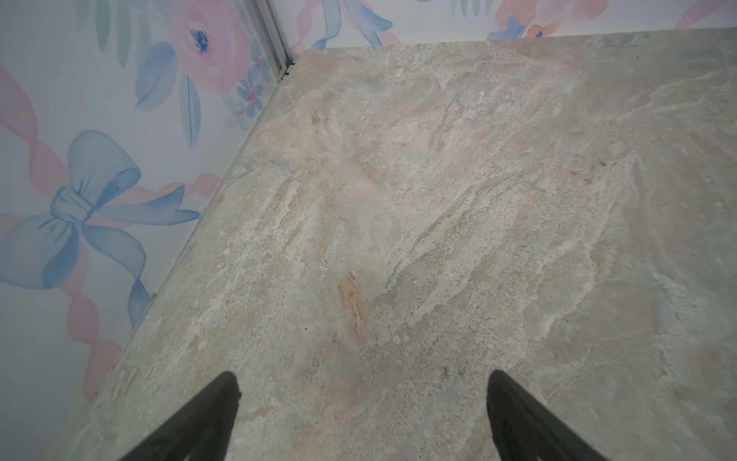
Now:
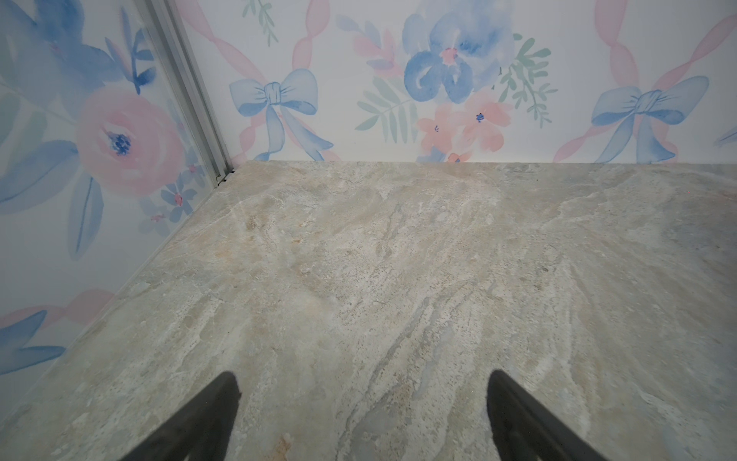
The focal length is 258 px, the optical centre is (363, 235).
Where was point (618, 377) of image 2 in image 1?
[637, 260]
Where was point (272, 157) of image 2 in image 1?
[329, 44]
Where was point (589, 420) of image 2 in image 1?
[592, 286]
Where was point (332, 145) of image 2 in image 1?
[391, 25]
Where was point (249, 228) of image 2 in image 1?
[314, 122]
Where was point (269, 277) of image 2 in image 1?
[335, 165]
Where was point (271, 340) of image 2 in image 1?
[339, 213]
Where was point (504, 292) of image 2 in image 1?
[550, 184]
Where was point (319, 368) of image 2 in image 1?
[376, 233]
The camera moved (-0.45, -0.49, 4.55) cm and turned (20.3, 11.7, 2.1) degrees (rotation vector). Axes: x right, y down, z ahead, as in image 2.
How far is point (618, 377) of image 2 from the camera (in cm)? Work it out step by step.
Match in image 1: (637, 260)
Lens distortion: small, but non-square pixels can throw off triangulation
Depth by eye: about 18.3 cm
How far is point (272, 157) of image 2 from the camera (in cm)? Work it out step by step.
Match in image 1: (329, 44)
Lens distortion: small, but non-square pixels can throw off triangulation
Depth by eye: about 48.1 cm
